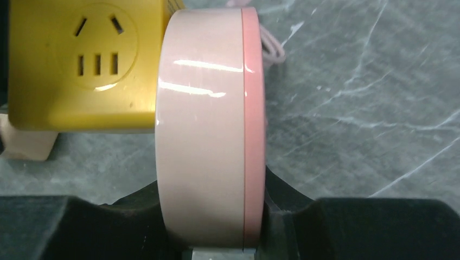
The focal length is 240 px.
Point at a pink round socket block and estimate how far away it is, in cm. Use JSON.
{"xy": [210, 125], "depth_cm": 6.8}
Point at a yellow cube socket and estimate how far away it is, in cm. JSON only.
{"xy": [85, 43], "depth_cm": 8.3}
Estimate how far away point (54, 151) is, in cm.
25.9
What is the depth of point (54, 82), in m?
0.083
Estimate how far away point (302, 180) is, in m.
0.237
